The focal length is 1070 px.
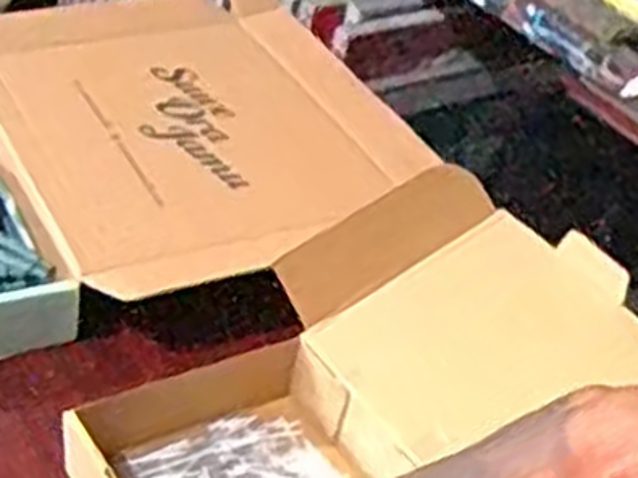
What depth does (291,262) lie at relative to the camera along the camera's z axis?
2.185ft

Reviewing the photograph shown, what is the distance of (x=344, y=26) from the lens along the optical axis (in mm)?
1187

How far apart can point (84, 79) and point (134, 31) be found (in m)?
0.073

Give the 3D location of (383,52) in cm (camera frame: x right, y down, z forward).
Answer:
(6.7, -20.1, 119.9)

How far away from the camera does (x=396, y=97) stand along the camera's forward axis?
1218 mm

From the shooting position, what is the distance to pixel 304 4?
1.190 metres

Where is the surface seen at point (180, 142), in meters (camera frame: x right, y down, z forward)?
(-0.104, -0.072, 0.797)

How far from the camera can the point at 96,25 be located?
893 millimetres

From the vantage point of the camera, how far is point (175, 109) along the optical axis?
0.818 metres

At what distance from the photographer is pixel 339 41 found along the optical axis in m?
1.183

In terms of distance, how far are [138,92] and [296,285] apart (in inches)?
10.28

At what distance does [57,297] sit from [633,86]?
1.807ft

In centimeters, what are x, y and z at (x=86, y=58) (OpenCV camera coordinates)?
(-18.9, -14.7, 86.7)

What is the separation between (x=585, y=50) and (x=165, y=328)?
506 millimetres

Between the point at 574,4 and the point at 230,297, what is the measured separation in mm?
517

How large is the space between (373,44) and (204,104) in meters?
0.402

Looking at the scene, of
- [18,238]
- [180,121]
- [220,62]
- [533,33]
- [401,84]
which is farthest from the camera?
[401,84]

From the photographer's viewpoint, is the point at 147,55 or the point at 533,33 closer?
the point at 147,55

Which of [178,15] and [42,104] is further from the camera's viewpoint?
[178,15]

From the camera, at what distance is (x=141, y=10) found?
3.017 ft

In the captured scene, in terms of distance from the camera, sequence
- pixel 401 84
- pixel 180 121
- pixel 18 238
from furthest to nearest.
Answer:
pixel 401 84 → pixel 180 121 → pixel 18 238

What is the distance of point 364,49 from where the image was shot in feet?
3.936
